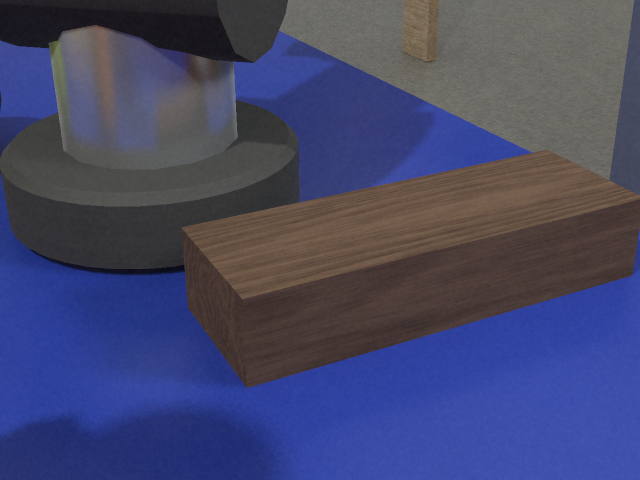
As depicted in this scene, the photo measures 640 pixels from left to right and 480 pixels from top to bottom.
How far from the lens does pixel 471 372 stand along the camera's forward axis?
31.0 cm

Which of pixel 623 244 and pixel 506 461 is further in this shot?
pixel 623 244

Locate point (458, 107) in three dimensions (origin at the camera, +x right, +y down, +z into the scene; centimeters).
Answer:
(43.3, -41.5, 294.3)

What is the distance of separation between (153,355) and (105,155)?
9.7 cm

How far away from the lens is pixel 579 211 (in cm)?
34.3

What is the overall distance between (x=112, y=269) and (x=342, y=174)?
139 mm

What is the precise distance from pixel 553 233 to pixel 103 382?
0.17 m

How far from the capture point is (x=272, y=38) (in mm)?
390

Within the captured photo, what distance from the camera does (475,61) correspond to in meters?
3.40

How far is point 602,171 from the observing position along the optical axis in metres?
2.47

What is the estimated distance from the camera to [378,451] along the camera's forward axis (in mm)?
275

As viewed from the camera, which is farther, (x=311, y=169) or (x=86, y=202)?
(x=311, y=169)

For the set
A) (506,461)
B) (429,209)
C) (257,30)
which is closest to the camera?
(506,461)

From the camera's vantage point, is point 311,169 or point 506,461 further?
point 311,169

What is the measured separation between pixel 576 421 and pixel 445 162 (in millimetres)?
212

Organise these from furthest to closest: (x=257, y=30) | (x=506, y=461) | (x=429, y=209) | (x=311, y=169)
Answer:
(x=311, y=169)
(x=257, y=30)
(x=429, y=209)
(x=506, y=461)

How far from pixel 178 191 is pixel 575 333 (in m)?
0.16

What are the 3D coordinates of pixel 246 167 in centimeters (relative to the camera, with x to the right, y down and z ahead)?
(-3.0, -2.9, 38.0)

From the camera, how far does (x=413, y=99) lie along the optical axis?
56.7 cm

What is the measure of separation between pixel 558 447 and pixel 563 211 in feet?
0.33

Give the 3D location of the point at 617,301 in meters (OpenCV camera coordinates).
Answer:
(0.111, 0.023, 0.351)

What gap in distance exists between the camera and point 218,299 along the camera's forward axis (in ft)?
1.02

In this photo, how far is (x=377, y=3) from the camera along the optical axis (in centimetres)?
425.8
